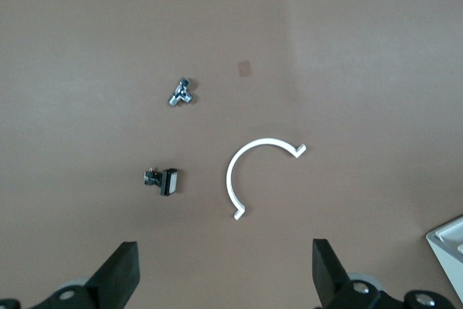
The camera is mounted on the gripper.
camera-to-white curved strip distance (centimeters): 57.0
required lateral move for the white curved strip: right
